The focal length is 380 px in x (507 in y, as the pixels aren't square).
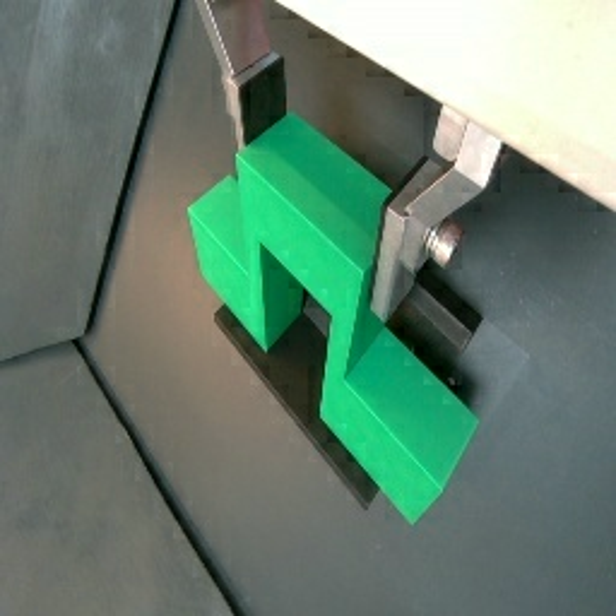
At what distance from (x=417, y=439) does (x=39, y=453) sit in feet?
1.08

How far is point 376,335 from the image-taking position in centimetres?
17.3

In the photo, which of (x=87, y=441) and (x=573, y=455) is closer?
(x=573, y=455)

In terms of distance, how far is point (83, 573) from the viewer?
0.29 metres

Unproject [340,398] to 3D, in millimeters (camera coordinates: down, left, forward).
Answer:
(32, -18, 175)

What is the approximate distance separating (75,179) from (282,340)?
0.706ft

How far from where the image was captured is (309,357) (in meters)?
0.22

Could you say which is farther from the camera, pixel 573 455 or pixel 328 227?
pixel 573 455

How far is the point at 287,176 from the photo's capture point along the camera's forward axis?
140mm

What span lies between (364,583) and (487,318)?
14.1 centimetres

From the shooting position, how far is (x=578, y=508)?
6.74 inches

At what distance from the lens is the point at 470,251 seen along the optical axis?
18.8cm

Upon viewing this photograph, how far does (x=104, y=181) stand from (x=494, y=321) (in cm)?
30.0

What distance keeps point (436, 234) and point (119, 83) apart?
0.28 m

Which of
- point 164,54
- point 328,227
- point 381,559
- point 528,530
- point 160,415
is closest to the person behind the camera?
point 328,227

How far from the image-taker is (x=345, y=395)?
171 mm

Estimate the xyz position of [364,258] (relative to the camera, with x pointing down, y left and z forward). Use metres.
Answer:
(-0.012, -0.021, 0.124)

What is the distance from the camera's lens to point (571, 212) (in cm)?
16.6

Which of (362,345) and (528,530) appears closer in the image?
(362,345)

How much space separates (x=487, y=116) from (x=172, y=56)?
28.2 cm

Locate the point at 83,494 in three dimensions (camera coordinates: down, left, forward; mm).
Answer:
(117, 182, 310)

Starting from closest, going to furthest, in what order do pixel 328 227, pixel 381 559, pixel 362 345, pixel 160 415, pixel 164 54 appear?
pixel 328 227, pixel 362 345, pixel 381 559, pixel 164 54, pixel 160 415

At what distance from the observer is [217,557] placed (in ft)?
0.96
